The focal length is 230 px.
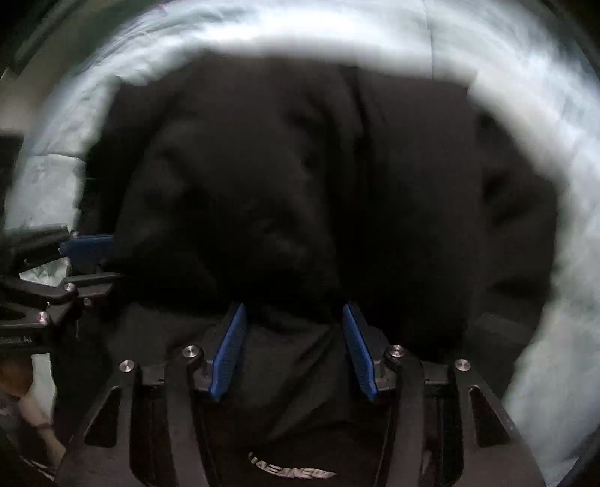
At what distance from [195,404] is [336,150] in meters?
0.121

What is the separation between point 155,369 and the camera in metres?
0.063

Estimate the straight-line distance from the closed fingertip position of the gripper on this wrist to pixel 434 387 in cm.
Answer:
8.5

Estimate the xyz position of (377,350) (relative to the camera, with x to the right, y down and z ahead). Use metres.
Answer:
(0.030, 0.039, 0.078)

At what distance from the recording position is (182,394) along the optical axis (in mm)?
51

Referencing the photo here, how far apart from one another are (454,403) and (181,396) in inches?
3.32

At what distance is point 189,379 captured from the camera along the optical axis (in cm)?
5.9

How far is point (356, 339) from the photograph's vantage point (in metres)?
0.090

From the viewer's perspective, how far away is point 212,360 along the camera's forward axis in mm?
70

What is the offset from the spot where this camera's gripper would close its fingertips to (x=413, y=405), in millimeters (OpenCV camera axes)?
(31, 8, -81)

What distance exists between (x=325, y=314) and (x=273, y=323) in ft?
0.090

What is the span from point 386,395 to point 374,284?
0.206 ft

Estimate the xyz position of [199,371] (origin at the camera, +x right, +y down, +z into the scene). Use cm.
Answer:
(-3.4, 4.2, 6.5)

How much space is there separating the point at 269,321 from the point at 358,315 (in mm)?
44

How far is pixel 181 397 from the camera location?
0.050m

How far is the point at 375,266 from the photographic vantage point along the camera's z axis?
11.4cm

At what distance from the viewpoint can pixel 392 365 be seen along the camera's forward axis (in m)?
0.069

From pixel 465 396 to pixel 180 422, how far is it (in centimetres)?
8.4

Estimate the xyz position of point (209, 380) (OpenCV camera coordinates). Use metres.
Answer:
(-0.029, 0.043, 0.061)

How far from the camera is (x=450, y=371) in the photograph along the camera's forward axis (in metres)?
0.062
